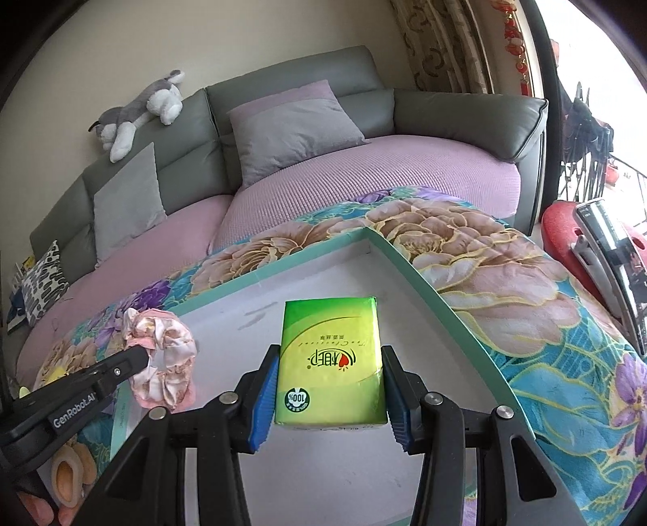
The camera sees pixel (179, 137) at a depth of 76.4cm.
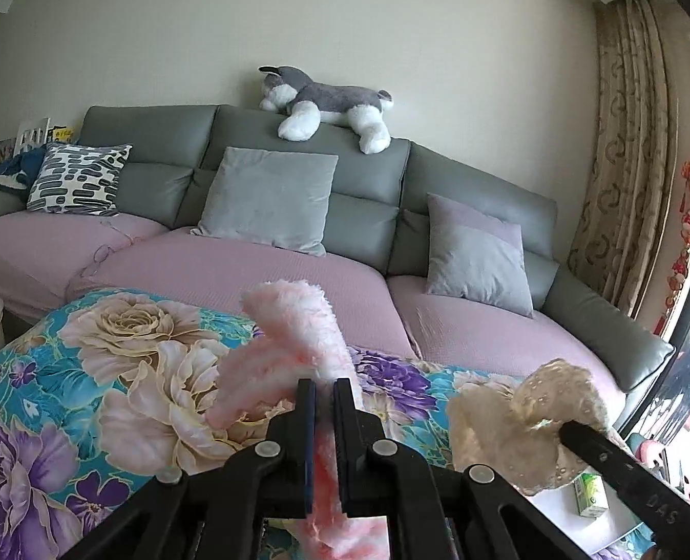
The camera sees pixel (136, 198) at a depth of 98.0cm.
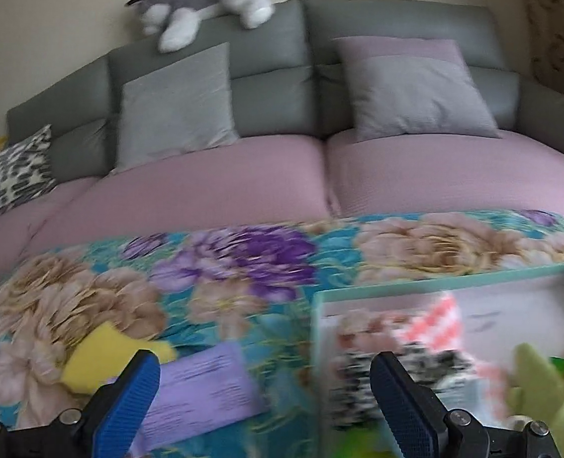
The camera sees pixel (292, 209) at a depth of 48.9cm.
